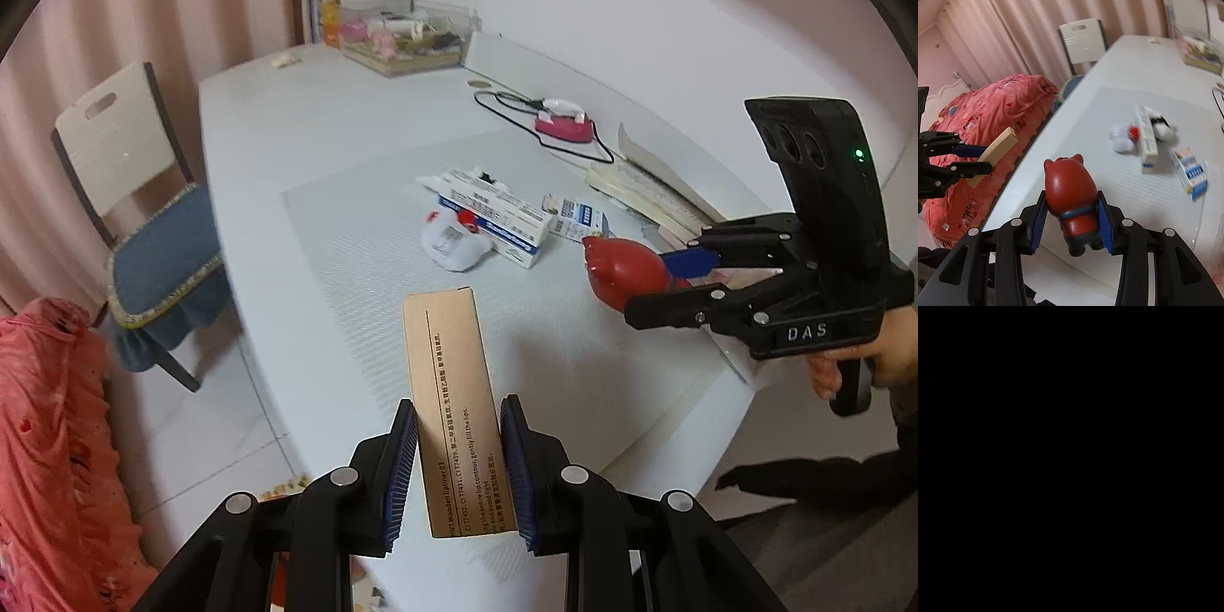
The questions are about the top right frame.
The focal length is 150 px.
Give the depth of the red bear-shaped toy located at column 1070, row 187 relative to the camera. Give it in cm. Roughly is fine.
10 cm
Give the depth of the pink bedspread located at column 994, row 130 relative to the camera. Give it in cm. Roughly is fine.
100 cm
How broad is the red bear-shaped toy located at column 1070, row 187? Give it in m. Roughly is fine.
0.04 m
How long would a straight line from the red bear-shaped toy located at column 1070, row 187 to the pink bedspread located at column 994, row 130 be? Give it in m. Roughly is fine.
1.08 m
